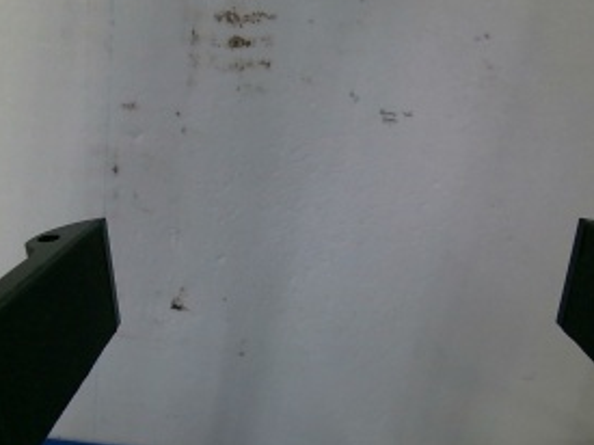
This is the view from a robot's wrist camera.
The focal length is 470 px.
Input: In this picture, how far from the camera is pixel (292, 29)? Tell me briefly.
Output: The distance between the lens and pixel (292, 29) is 22.2 cm.
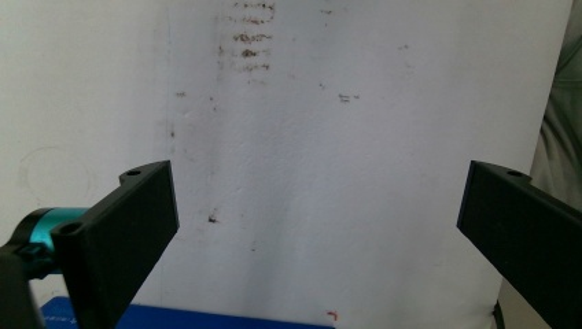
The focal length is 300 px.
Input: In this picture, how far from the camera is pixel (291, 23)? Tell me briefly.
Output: The distance between the lens and pixel (291, 23) is 22.1 cm.
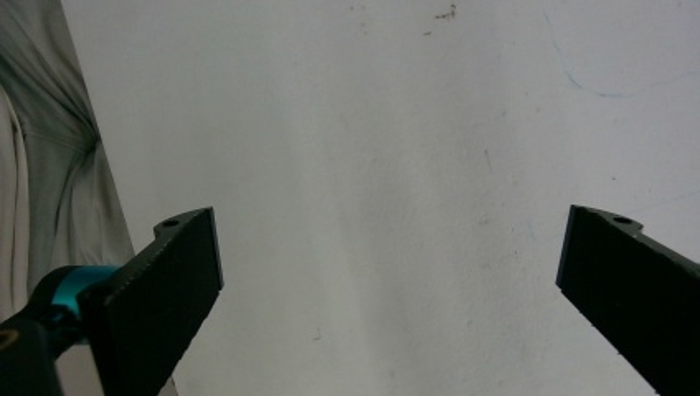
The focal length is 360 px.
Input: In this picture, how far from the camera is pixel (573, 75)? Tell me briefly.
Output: The distance between the lens and pixel (573, 75) is 22.7 cm.
